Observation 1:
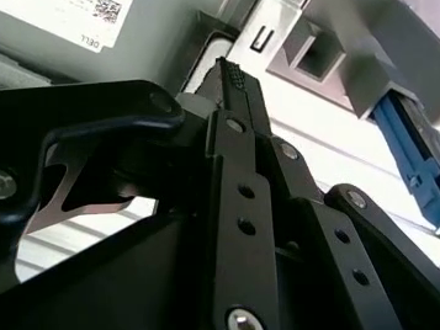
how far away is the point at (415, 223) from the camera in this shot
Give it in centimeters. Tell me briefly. I'd say 49.1 centimetres.
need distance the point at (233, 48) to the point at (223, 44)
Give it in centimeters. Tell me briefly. Approximately 0.4 centimetres.
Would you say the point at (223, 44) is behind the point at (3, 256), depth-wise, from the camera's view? Yes.
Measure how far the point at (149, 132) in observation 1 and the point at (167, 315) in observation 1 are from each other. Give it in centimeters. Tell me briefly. I'd say 5.0 centimetres.
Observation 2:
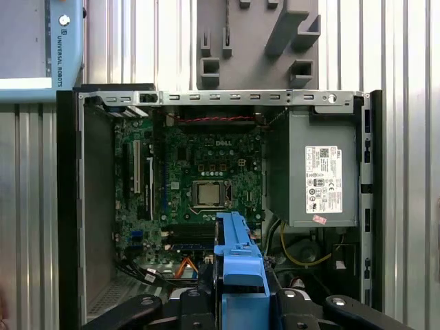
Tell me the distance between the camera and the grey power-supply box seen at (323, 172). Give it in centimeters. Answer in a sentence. The camera is 31.3 centimetres from the grey power-supply box seen at (323, 172).
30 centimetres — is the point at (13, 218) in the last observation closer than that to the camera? No.
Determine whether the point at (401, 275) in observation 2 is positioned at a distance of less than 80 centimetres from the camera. Yes.
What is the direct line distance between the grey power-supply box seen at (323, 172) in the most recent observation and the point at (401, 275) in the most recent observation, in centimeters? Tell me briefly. Straight line: 31.7 centimetres.
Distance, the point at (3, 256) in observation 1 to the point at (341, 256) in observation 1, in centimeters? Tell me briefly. About 5.9 centimetres.
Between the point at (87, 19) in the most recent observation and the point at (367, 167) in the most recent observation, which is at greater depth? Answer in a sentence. The more distant is the point at (87, 19) in the most recent observation.
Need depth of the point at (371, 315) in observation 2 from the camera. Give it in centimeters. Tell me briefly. Approximately 9.9 centimetres.
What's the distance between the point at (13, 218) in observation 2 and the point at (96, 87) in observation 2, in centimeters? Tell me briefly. roughly 31.6 centimetres
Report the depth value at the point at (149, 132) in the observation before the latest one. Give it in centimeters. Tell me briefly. Its depth is about 11.3 centimetres.
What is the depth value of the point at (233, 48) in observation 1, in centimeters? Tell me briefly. It's about 19.7 centimetres away.
